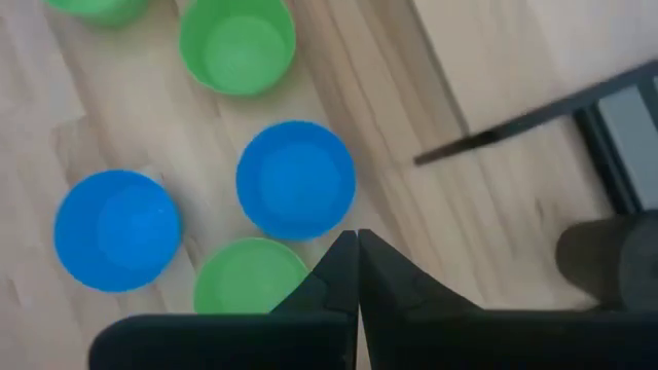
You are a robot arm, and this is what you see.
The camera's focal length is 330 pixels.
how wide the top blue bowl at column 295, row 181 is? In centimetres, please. 12.1
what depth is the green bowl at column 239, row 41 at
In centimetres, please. 37.5
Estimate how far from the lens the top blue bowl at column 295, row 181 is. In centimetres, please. 37.4
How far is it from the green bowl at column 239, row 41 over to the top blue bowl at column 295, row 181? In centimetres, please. 17.1
